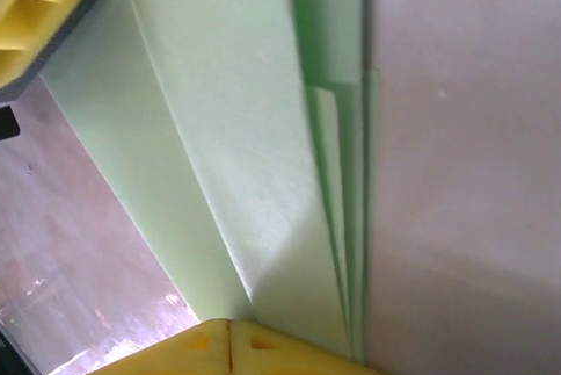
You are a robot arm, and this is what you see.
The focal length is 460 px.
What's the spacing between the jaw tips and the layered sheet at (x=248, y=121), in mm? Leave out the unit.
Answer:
48
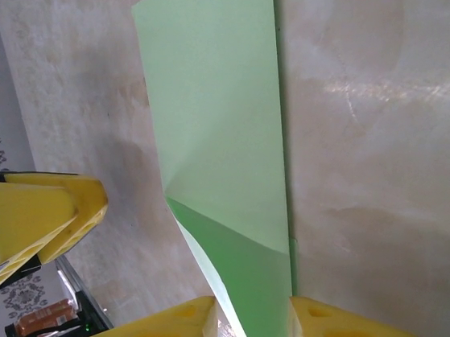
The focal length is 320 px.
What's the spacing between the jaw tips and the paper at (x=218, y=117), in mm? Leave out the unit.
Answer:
76
